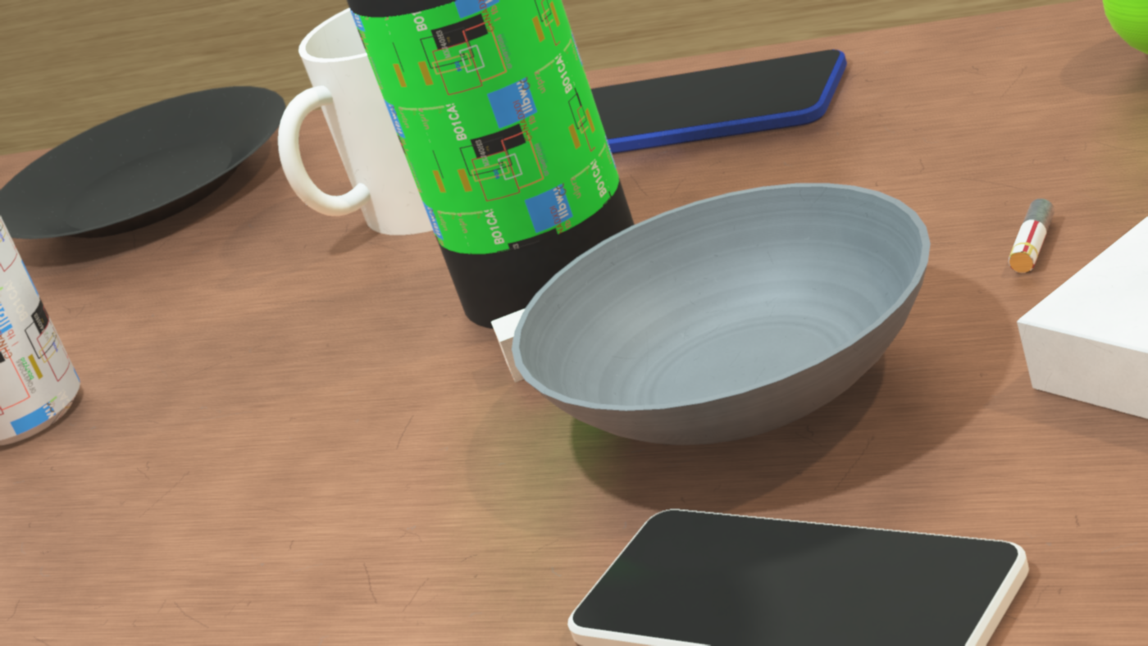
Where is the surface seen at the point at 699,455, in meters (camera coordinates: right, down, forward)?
(0.048, 0.051, 0.796)

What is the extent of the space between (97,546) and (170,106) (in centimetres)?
48.8

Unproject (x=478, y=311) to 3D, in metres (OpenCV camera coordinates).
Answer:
(-0.043, -0.005, 0.944)

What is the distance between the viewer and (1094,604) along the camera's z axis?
650 mm

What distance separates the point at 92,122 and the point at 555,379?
363.6 cm

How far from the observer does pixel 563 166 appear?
35.58 inches

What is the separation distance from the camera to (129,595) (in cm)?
83.6

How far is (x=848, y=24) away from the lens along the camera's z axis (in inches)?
137.81

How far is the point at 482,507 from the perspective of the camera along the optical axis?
81.2 centimetres

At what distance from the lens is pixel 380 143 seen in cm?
104.0

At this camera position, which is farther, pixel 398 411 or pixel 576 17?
pixel 576 17

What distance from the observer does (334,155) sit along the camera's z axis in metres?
1.197

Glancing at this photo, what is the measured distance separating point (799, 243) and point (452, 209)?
0.507 ft

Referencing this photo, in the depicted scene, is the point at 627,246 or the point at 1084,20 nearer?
the point at 627,246

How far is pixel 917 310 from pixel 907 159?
0.469 ft

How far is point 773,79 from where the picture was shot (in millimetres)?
1074

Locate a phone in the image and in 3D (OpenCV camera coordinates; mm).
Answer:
[719, 101], at (75, -114, 1071)

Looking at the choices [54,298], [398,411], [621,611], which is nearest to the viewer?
[621,611]
